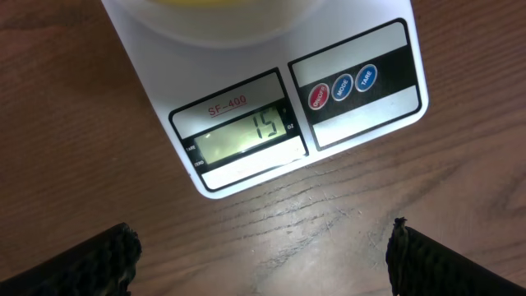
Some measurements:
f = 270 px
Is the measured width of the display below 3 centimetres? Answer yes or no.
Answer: Yes.
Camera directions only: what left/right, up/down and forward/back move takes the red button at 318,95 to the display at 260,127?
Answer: 3.4 centimetres to the left, 1.8 centimetres down, 0.4 centimetres forward.
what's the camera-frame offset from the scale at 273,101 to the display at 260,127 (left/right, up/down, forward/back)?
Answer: 0.8 centimetres to the left, 1.5 centimetres down, 0.4 centimetres forward.
